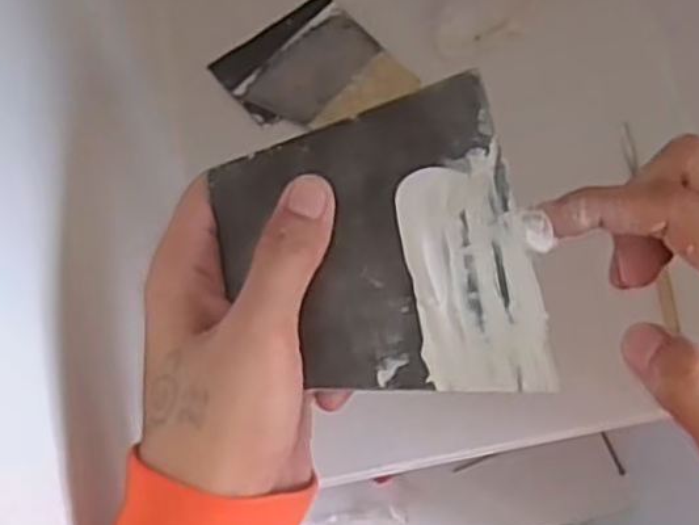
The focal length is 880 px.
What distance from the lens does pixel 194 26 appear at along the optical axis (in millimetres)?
674

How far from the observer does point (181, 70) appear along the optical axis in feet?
2.167

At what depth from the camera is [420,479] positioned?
37.41 inches

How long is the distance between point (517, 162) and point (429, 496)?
460 millimetres

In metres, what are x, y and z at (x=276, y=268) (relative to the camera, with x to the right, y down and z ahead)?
(-0.022, 0.002, 0.263)

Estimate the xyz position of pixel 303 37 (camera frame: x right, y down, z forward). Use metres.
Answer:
(-0.035, -0.172, 0.668)

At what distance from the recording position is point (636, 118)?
622mm

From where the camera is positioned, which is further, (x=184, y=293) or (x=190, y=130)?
(x=190, y=130)

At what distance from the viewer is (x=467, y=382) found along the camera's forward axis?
0.882 feet

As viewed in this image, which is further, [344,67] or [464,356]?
[344,67]

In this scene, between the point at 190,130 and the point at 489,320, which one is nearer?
the point at 489,320

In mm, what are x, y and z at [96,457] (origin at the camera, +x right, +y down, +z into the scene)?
(-82, 63, 289)

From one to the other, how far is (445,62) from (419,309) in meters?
0.404

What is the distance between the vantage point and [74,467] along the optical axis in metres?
0.267

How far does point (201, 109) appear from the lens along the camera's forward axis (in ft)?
2.096

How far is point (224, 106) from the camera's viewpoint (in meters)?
0.641

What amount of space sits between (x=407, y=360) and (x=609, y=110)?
16.44 inches

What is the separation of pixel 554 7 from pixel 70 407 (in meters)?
0.513

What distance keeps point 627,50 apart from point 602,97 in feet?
0.143

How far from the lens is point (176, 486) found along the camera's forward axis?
24.7 centimetres

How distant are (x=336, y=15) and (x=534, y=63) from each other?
6.14 inches
